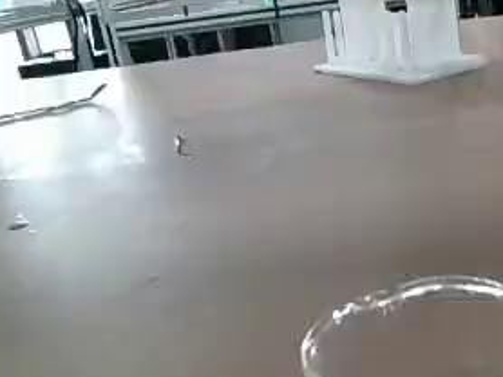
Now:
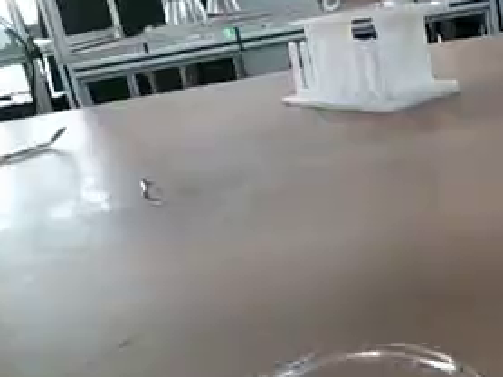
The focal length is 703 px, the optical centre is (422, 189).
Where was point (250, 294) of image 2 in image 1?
[270, 243]
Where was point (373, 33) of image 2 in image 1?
[404, 6]
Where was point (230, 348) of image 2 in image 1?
[248, 288]
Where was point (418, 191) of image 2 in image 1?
[435, 158]
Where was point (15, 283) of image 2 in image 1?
[56, 223]
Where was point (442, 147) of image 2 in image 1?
[462, 119]
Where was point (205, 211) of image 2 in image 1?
[233, 167]
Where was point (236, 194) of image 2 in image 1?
[263, 154]
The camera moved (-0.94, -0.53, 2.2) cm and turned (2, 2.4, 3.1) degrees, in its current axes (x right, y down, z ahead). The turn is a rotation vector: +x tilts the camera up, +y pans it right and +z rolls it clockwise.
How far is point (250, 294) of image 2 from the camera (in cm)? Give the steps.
Same point in image 1: (270, 243)
Lens distortion: small
Corrected for the turn = (270, 243) rotated by (-2, -2.4, -3.1) degrees = (242, 277)
Parallax in y = 277 - 294 = -17 px
Pixels from centre = 277 - 189 = 88 px
Depth = (focal length * move down - pixels from centre * move ahead) / parallax = (703 * (-0.53) - 88 * 2.2) / (-17) = (-372.59 - 193.6) / (-17) = -566.19 / (-17) = 33.3 cm
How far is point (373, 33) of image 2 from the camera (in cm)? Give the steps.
Same point in image 1: (404, 6)
Lens distortion: small
Corrected for the turn = (404, 6) rotated by (-2, -2.4, -3.1) degrees = (366, 34)
Parallax in x = 366 - 373 = -7 px, too small to triangulate
Depth by eye ≈ 72.8 cm
